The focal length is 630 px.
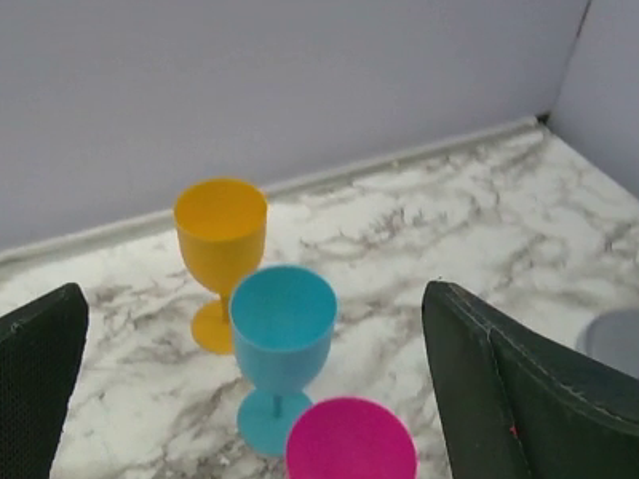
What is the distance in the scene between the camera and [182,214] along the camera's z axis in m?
0.548

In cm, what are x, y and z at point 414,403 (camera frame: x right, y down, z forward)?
(9.0, 15.7, 61.2)

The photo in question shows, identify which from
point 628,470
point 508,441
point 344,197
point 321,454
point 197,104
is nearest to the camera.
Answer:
point 628,470

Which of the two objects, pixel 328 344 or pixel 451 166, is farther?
pixel 451 166

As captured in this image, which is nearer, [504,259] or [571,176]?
[504,259]

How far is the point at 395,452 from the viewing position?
0.418 metres

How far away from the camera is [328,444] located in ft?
1.438

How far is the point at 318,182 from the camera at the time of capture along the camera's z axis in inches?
33.25

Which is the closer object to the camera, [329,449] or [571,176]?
[329,449]

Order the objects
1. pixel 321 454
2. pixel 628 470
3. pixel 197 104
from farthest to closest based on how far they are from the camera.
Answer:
1. pixel 197 104
2. pixel 321 454
3. pixel 628 470

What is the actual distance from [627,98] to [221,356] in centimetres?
67.5

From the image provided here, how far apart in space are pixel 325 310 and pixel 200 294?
0.237 m

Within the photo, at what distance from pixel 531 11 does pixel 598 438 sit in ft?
2.929

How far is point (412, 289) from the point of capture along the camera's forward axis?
2.355 feet

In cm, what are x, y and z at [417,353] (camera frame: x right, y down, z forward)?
(10.0, 11.7, 65.3)

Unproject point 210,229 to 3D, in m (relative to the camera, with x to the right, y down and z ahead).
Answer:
(-0.102, -0.010, 0.576)

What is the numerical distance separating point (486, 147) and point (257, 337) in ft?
1.825

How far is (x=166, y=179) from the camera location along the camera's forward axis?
75.7 centimetres

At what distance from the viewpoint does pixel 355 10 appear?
0.724 m

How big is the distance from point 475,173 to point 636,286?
9.90 inches

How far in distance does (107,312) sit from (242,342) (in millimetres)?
270

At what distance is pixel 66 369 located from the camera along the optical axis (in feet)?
0.433

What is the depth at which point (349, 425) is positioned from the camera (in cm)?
43.1
